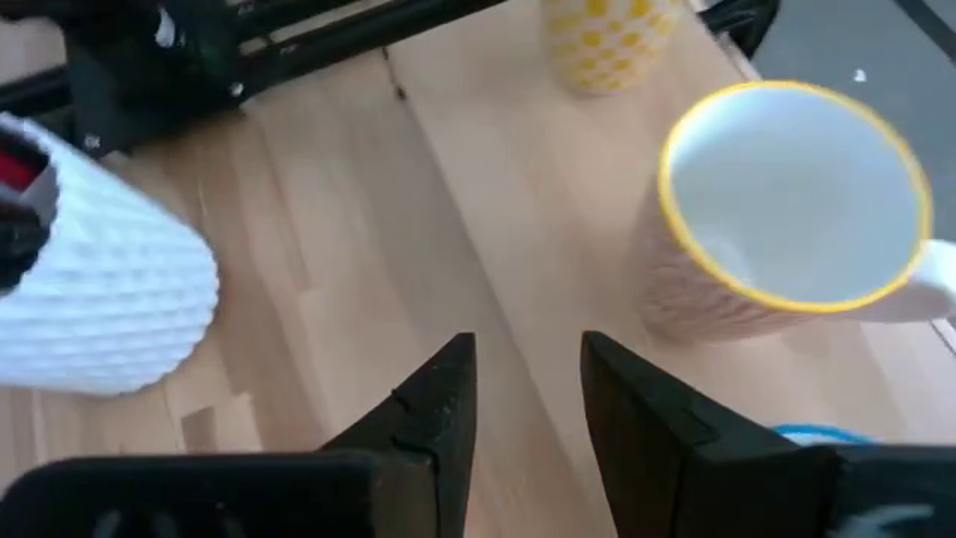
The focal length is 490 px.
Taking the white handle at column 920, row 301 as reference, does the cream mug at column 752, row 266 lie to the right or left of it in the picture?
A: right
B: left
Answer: B: left
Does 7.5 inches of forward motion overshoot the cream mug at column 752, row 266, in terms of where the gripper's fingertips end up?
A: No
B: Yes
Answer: B: Yes
